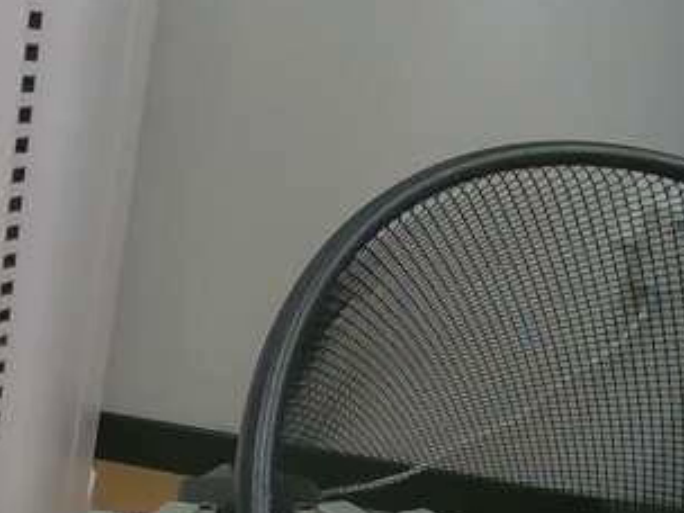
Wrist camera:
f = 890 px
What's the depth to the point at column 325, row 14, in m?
0.88 m.

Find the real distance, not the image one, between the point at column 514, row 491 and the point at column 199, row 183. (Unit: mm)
489 mm.

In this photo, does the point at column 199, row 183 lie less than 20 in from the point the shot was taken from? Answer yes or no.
No.

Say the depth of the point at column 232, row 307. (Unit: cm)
95 cm.

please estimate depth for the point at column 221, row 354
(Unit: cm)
96 cm.

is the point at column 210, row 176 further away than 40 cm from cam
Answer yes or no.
Yes.

